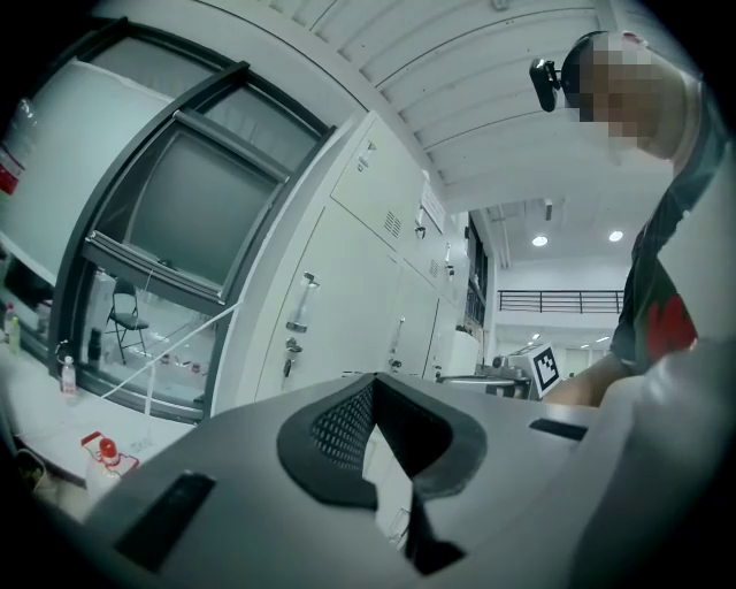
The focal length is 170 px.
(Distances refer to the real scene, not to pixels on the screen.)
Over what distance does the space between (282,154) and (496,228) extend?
578.5cm

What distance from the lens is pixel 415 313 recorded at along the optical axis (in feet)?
1.94

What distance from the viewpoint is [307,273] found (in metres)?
0.32

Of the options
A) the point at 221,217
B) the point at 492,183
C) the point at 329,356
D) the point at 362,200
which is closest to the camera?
the point at 329,356

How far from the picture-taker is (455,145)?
1.25m

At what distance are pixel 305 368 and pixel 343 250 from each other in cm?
26.3

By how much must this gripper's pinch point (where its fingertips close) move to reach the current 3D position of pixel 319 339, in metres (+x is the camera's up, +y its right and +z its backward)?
(-0.045, -0.109, -0.228)

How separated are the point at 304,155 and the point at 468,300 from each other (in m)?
4.06

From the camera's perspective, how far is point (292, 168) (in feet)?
3.52

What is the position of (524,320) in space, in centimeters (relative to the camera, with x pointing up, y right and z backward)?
(-102.8, 553.2, -492.2)

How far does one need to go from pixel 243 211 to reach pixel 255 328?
3.153 ft

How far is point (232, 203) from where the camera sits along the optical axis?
79.4 cm

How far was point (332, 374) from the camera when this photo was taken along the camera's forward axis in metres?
0.36

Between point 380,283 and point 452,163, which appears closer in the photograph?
point 380,283

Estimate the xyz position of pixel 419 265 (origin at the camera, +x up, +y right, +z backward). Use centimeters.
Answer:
(9.6, 18.1, -61.2)

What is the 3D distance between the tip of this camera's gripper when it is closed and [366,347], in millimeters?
334

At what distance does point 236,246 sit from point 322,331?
87.1 cm

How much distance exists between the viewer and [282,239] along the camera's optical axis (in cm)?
37.1

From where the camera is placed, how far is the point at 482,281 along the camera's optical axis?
4.99 meters

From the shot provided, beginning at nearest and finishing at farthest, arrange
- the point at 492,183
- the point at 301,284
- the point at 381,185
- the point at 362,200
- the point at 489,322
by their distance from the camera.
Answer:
1. the point at 301,284
2. the point at 362,200
3. the point at 381,185
4. the point at 492,183
5. the point at 489,322

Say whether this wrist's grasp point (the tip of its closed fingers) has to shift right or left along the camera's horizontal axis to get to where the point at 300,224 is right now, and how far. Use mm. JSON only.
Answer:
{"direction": "left", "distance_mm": 140}

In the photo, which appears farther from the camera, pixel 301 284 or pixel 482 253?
pixel 482 253

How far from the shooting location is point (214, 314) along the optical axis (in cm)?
69.9

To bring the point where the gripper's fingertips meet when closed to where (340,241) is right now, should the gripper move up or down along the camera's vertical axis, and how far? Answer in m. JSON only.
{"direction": "up", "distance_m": 0.166}

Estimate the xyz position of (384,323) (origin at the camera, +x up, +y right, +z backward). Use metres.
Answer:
(-0.090, 0.043, -0.478)

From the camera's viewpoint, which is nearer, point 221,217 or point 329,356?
point 329,356

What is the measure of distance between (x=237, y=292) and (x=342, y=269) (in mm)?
731
